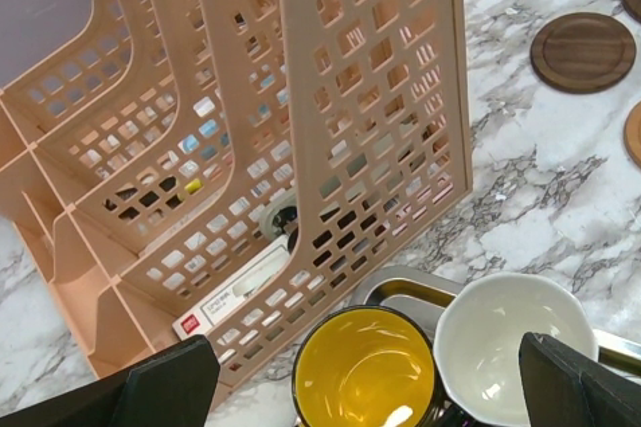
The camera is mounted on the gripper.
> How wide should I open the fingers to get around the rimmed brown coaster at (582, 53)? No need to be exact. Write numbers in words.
eighty-eight millimetres
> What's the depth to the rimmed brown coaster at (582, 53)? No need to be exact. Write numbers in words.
four hundred sixty-five millimetres
